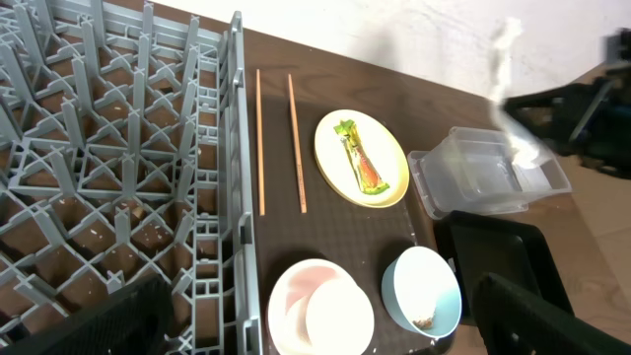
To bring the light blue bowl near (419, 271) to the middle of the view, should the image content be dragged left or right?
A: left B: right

A

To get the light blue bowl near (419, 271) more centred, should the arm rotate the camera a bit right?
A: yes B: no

A

